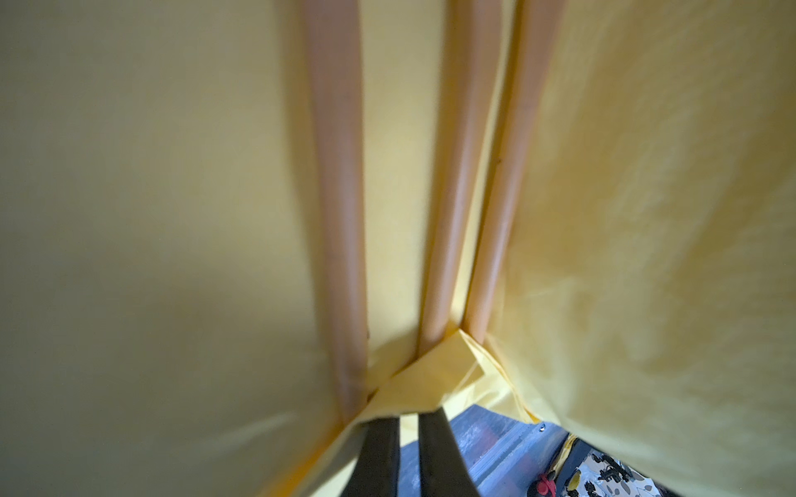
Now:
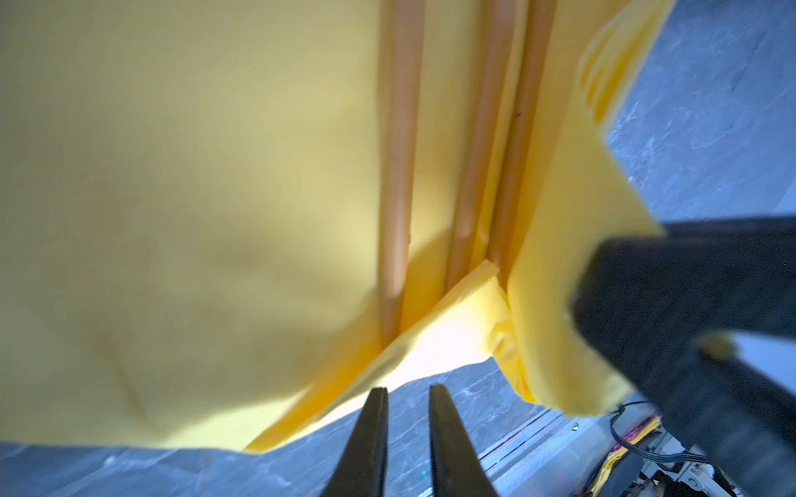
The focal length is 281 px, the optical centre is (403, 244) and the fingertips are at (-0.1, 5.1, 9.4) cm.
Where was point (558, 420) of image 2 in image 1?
[528, 427]
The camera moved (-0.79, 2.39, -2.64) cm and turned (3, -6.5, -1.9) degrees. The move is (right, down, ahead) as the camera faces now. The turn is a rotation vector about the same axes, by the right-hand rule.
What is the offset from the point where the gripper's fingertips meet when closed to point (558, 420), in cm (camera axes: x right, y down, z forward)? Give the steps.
In image 1: (528, 427)
Lens distortion: small
Without the rotation = (528, 427) rotated by (-3, 6.5, 1.9) degrees = (567, 466)
Disparity in y = 466 - 420 = 46 px
Pixels from centre = 466 - 244 = 222 px
Depth = (focal length * move down - pixels from centre * move ahead) / disparity = (281 * 2.39 - 222 * (-2.64)) / 46 = (671.59 - (-586.08)) / 46 = 1257.67 / 46 = 27.3 cm
Right of the camera ~ 15.0 cm
Down from the camera ~ 15.9 cm
From the fingertips = (right, down, depth) - fingertips = (15.0, 15.9, 27.3) - (-0.1, 5.1, 9.4) = (15.1, 10.8, 17.9) cm
If I closed now, would that point be between the fingertips? no
